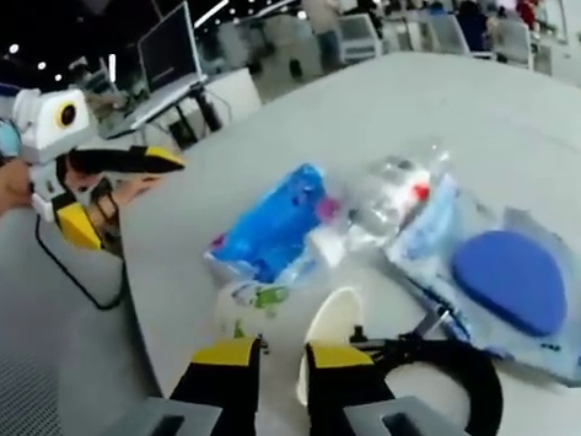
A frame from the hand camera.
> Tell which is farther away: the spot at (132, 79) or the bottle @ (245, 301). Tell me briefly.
The spot at (132, 79) is the farther one.
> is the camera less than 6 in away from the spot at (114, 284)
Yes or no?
no
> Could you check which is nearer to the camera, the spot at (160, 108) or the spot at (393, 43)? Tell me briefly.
I'd say the spot at (160, 108).
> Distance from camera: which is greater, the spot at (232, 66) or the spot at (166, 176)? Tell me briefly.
The farther one is the spot at (232, 66).
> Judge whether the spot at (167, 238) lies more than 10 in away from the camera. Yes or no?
yes
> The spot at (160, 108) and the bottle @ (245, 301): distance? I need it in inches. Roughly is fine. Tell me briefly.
roughly 23 in
